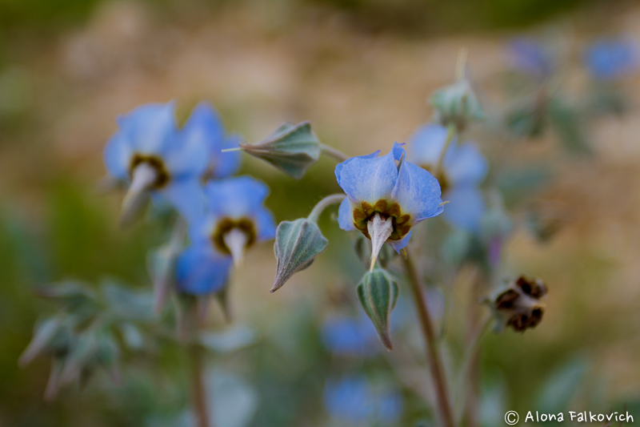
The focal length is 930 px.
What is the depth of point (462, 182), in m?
0.18
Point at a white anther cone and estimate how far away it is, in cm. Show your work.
Pixel: (138, 191)
Endpoints: (123, 225), (149, 164)
Size in pixels = √((149 − 123)² + (225 − 164)²) = 66 px
Actual size ≈ 1.2 cm
Depth = focal length × actual size ÷ size in pixels = 930 × 1.2 ÷ 66 = 16.9 cm
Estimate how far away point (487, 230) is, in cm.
17.8
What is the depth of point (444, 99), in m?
0.15
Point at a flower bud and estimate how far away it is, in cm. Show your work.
Pixel: (378, 301)
Endpoints: (374, 269), (388, 349)
Size in pixels = √((388 − 374)² + (349 − 269)²) = 81 px
Actual size ≈ 1.2 cm
Depth = focal length × actual size ÷ size in pixels = 930 × 1.2 ÷ 81 = 13.8 cm
